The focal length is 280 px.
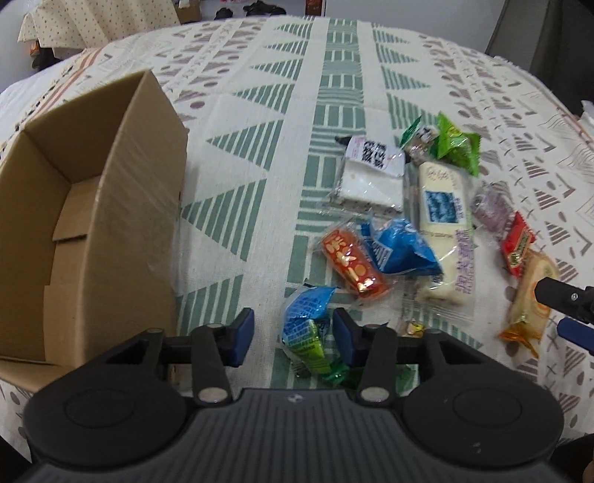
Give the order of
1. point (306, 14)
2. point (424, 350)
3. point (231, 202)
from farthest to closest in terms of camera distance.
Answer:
point (306, 14) → point (231, 202) → point (424, 350)

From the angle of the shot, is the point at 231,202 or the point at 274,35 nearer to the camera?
the point at 231,202

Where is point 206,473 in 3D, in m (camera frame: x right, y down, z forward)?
(-0.016, 0.040, 0.035)

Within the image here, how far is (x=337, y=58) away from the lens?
32.1 cm

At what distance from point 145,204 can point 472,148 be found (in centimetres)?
26.1

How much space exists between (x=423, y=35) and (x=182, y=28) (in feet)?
1.617

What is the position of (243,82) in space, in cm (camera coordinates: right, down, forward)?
(-6.2, -20.1, 28.9)

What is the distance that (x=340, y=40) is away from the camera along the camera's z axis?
349 mm

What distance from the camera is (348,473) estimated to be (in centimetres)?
3.6

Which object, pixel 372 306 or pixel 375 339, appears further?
pixel 372 306

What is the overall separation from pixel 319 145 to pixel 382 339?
194mm

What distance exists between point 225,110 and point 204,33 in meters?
0.310

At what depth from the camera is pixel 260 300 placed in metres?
0.177

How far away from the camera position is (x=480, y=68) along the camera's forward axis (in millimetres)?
332

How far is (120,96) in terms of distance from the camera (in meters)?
0.145

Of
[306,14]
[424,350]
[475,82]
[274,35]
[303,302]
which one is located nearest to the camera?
[424,350]

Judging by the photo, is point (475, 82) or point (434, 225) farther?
point (475, 82)

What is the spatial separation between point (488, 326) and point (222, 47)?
50.1cm

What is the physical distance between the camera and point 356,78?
294 mm

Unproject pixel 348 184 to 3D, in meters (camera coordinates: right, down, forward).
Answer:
(0.039, -0.046, 0.194)

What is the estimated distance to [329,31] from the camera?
36.7cm

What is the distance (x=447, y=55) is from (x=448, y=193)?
1.212ft

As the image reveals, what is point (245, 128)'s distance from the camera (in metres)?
0.247
